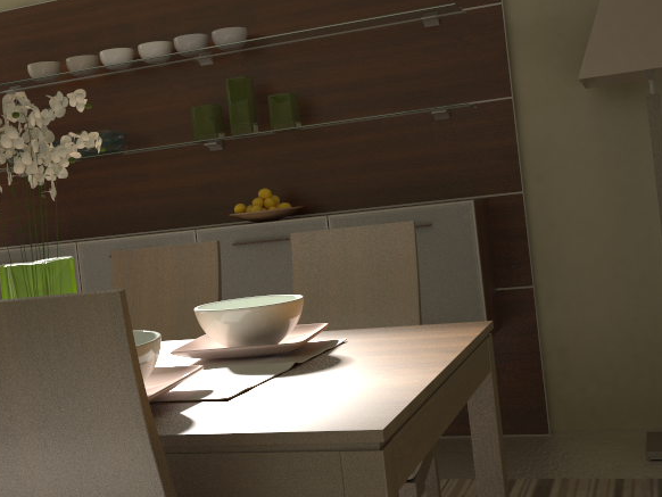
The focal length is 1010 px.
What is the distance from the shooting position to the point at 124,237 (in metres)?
4.58

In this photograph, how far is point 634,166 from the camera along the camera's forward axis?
168 inches

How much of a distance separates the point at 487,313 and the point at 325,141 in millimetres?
1096

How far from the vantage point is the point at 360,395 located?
1587 millimetres

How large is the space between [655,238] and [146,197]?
233cm

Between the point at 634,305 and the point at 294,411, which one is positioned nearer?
the point at 294,411

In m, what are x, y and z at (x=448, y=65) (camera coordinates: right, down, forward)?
(0.51, -0.80, 4.41)

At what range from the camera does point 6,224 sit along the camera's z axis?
5139 millimetres

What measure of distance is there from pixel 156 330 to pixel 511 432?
6.79 feet

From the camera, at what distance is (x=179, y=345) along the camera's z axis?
95.6 inches

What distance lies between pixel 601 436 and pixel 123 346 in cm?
345

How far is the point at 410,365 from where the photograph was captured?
1.81m

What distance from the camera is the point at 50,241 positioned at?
16.6 ft

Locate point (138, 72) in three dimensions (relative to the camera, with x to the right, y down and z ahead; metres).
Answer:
(-0.94, -0.86, 4.85)

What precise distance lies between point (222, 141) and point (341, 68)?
0.64 metres

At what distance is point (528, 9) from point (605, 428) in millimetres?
1803

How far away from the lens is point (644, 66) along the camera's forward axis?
12.1 feet

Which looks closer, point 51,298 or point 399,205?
point 51,298

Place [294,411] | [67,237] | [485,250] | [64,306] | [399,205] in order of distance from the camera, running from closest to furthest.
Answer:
[64,306] → [294,411] → [485,250] → [399,205] → [67,237]

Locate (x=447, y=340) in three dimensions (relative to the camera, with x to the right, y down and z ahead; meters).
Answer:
(0.23, 0.18, 2.06)

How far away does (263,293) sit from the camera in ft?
14.4

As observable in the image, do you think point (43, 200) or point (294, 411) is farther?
point (43, 200)

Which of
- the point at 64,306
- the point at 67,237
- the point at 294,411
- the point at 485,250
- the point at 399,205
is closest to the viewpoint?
the point at 64,306
